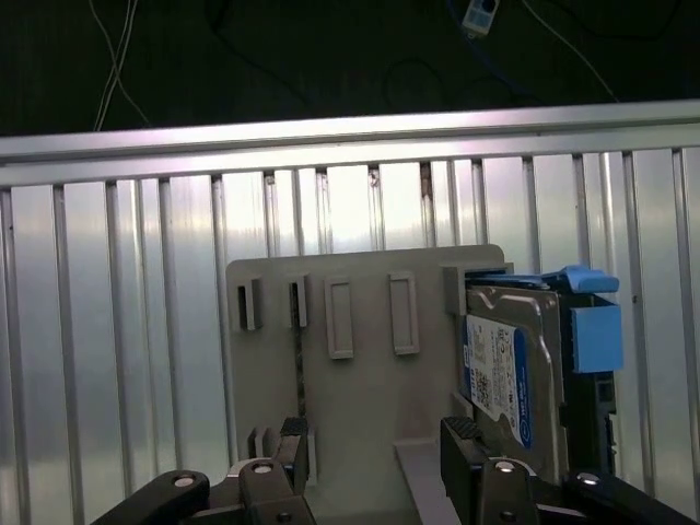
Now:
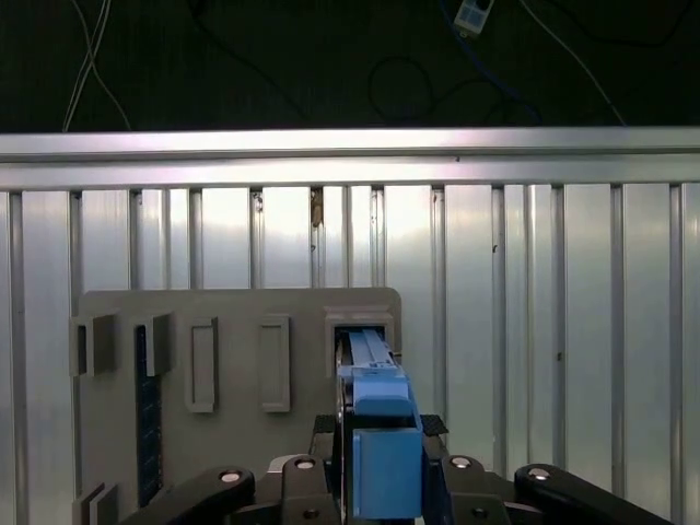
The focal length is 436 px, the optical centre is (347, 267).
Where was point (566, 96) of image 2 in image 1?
[570, 90]
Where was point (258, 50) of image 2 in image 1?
[277, 59]
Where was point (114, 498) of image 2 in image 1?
[267, 437]
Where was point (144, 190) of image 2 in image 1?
[277, 172]
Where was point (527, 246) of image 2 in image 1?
[605, 205]
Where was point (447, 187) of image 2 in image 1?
[535, 158]
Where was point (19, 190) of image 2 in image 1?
[166, 177]
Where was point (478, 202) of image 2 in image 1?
[561, 170]
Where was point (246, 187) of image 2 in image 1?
[365, 165]
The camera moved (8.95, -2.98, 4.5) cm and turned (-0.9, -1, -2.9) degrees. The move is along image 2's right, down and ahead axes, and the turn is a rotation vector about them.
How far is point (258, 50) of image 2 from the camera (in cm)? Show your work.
Match in image 1: (277, 59)
Lens distortion: small
Corrected for the turn = (277, 59) rotated by (0.9, 1, 2.9) degrees = (295, 48)
Shift in x = 295 − 258 = 37 px
Pixels from centre = 295 − 347 = -52 px
Depth = (focal length × move right − pixels from centre × move ahead) ÷ shift = (436 × 8.95 − (-52) × 4.5) ÷ 37 = (3902.2 − (-234)) ÷ 37 = 4136.2 ÷ 37 = 111.8 cm
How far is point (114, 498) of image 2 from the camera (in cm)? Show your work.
Match in image 1: (267, 437)
Lens distortion: small
Corrected for the turn = (267, 437) rotated by (0.9, 1, 2.9) degrees = (267, 425)
Shift in x = 267 − 114 = 153 px
Pixels from centre = 267 − 347 = -80 px
Depth = (focal length × move right − pixels from centre × move ahead) ÷ shift = (436 × 8.95 − (-80) × 4.5) ÷ 153 = (3902.2 − (-360)) ÷ 153 = 4262.2 ÷ 153 = 27.9 cm
